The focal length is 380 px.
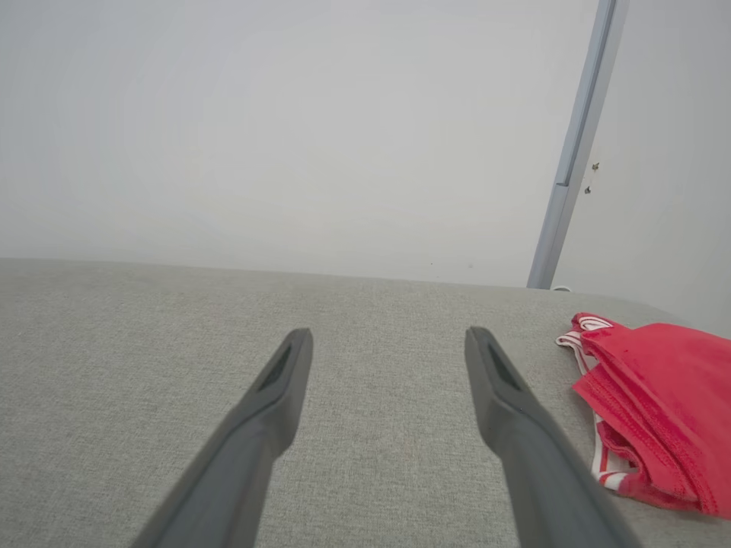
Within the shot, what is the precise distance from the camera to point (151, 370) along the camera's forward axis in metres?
0.288

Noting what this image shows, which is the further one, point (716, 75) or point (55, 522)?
point (716, 75)

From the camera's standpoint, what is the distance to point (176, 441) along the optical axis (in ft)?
0.776

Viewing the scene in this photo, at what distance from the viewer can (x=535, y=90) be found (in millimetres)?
523

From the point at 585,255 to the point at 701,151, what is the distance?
243 mm

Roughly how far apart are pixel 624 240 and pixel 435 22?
496 mm

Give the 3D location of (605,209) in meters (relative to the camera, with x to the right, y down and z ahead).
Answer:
(0.418, -0.112, 0.632)

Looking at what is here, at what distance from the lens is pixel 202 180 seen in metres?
0.583

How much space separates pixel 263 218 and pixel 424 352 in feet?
1.296

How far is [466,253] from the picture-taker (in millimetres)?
648

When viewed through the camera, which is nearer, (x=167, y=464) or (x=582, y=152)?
(x=167, y=464)

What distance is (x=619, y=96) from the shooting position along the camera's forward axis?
1.803 ft

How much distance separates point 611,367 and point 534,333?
0.097 meters

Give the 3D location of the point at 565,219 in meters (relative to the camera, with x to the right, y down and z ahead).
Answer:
(0.347, -0.094, 0.635)

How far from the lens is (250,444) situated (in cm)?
7.2

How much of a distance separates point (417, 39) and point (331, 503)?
20.86 inches

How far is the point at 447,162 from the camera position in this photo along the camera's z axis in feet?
1.880

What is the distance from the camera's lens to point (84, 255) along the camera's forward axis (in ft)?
2.112

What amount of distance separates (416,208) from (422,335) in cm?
30.9

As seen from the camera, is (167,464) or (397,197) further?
(397,197)

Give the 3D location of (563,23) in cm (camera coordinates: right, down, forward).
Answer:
(26.4, -33.4, 47.9)
